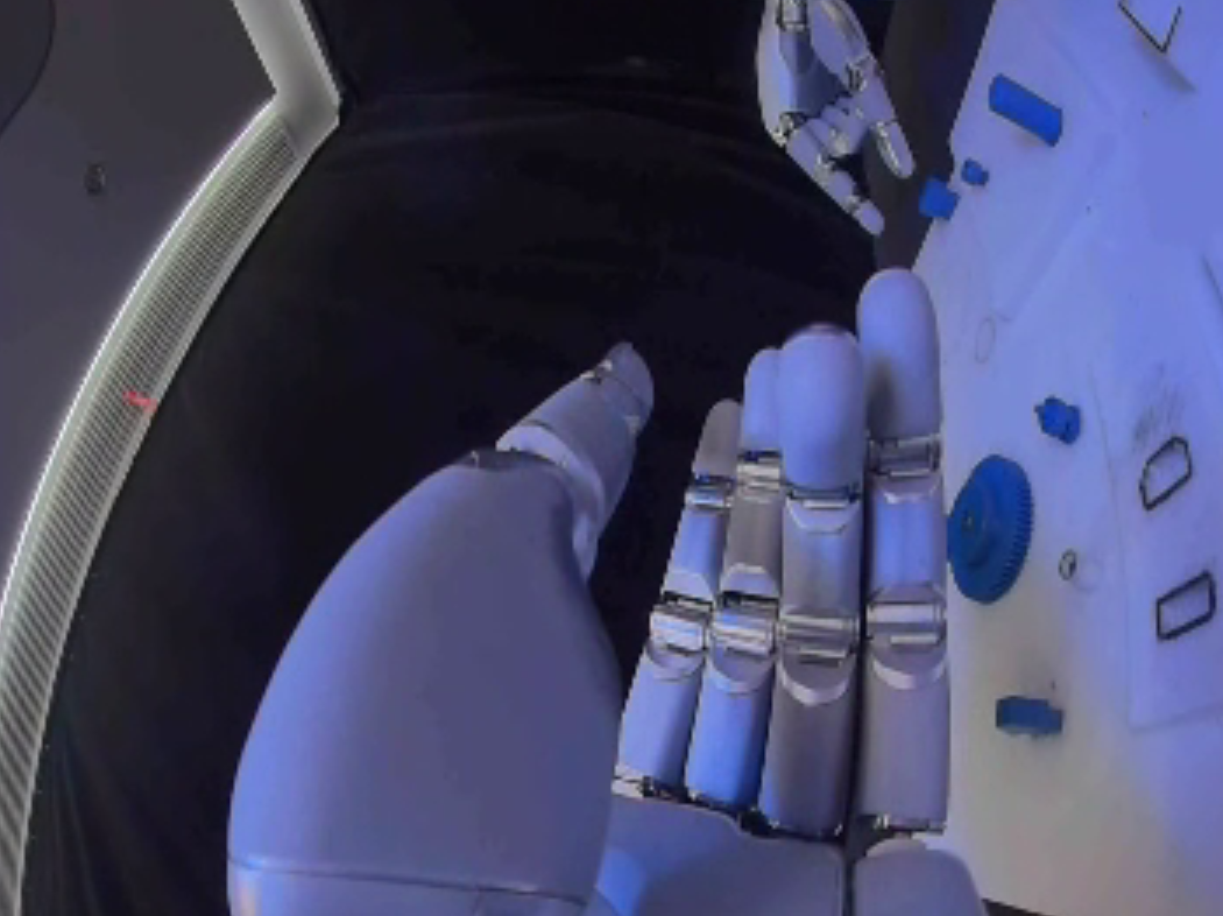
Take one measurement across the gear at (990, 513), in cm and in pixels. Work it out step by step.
True span ≈ 6.2 cm
Opposite edges: (990, 456), (990, 603)
Apparent span = 603 - 456 = 147 px
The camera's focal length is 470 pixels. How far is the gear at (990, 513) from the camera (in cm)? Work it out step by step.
Distance from the camera = focal length * true span / apparent span = 470 * 6.2 / 147 = 19.8 cm
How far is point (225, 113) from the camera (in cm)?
96.4
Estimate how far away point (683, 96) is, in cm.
97.1
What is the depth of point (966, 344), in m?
0.25
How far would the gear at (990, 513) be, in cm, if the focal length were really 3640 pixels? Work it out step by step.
Distance from the camera = focal length * true span / apparent span = 3640 * 6.2 / 147 = 153.5 cm
